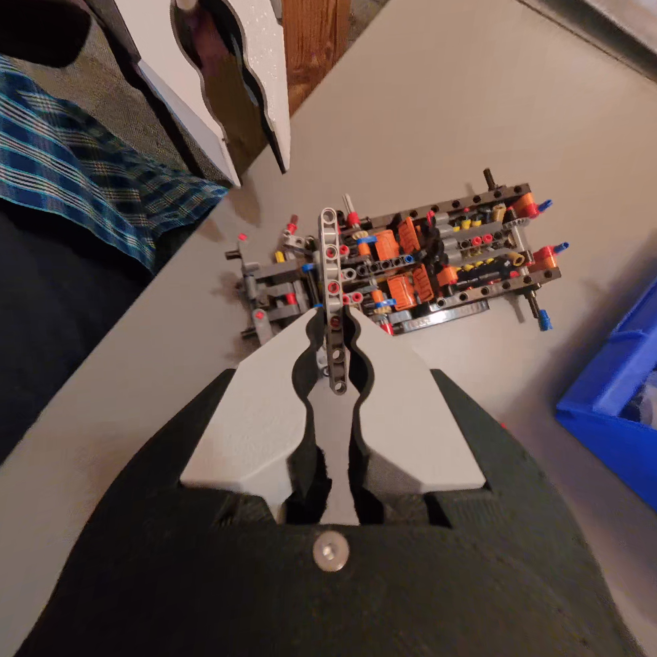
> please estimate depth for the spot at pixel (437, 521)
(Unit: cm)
That's 5.9cm.
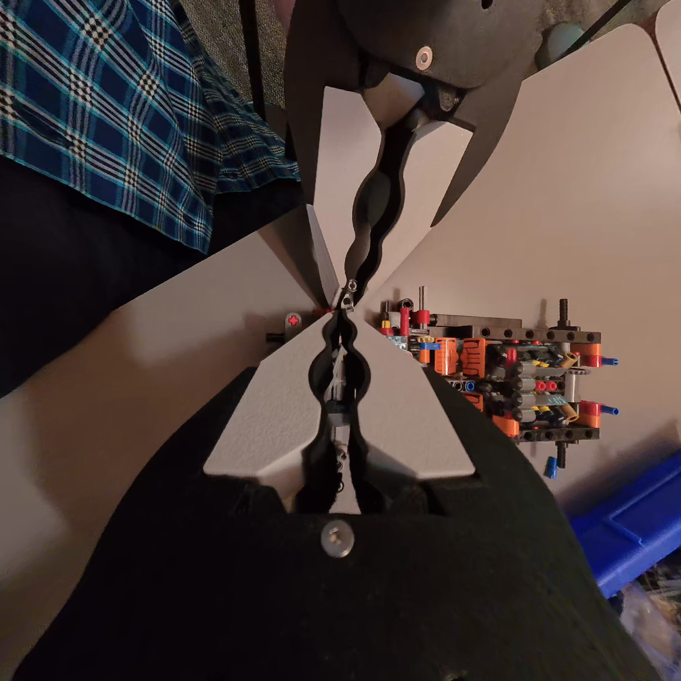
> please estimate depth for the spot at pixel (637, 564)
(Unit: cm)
That's 17.3cm.
